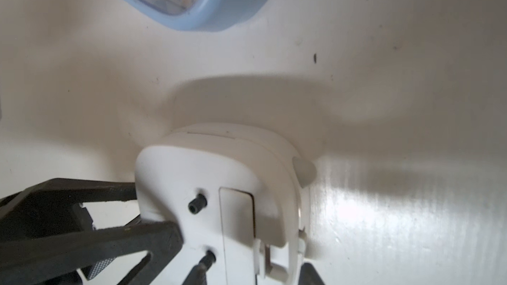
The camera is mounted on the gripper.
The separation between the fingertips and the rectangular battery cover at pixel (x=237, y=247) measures 16 millimetres.
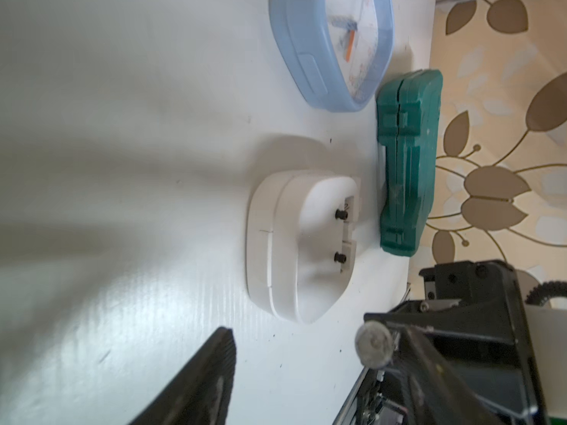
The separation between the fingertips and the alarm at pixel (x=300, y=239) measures 53 millimetres.
